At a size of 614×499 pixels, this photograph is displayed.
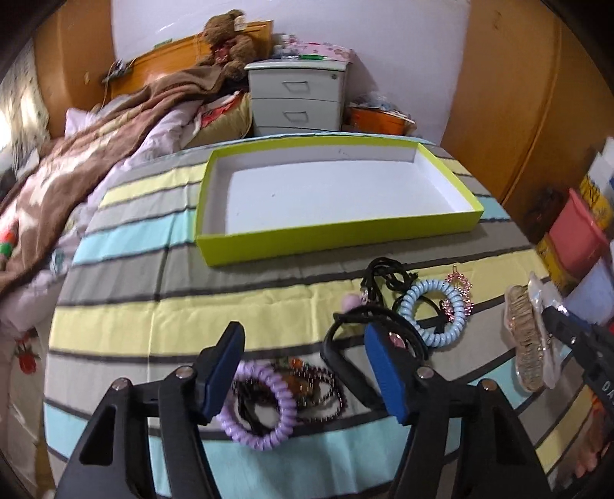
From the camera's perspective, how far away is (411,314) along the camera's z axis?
15.3 cm

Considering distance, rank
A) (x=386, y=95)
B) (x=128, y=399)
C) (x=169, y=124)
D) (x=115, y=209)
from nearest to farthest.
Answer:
(x=128, y=399) < (x=115, y=209) < (x=169, y=124) < (x=386, y=95)

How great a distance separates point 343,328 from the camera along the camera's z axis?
0.15m

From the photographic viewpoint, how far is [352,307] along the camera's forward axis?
15.1 cm

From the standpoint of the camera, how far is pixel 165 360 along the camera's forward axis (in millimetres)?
133

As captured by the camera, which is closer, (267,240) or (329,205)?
(267,240)

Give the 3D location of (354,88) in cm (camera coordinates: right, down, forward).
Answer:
(28.4, -98.9, 104.1)

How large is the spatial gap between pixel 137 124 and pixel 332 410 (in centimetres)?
97.4

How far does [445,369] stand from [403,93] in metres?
1.43

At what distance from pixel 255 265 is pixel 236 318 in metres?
0.05

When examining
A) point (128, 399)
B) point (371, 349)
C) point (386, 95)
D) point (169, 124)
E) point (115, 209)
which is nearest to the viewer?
point (128, 399)

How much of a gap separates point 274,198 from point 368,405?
0.20 m

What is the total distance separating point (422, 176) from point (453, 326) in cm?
22.1

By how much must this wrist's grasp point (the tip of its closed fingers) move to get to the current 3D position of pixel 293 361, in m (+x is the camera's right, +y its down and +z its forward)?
(-0.006, 0.026, 0.008)

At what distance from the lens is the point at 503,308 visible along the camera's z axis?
0.525 ft

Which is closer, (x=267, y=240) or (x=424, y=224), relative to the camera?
(x=267, y=240)

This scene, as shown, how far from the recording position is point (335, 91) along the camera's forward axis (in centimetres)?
74.2

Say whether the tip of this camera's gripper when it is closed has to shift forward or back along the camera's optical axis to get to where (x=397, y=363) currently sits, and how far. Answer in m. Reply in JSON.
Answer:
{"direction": "back", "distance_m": 0.050}

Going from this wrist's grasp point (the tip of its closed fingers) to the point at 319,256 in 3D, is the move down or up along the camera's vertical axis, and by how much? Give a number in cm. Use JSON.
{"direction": "up", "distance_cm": 4.1}

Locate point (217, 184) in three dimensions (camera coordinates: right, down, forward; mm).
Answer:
(-96, -89, 240)

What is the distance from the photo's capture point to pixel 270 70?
69.9 centimetres

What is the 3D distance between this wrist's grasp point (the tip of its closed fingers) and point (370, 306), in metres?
0.04

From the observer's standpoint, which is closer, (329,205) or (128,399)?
(128,399)

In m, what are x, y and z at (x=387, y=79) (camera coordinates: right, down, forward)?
(0.465, -1.031, 0.954)

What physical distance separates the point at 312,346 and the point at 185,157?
321mm

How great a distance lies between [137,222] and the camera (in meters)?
0.21

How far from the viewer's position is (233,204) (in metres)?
0.23
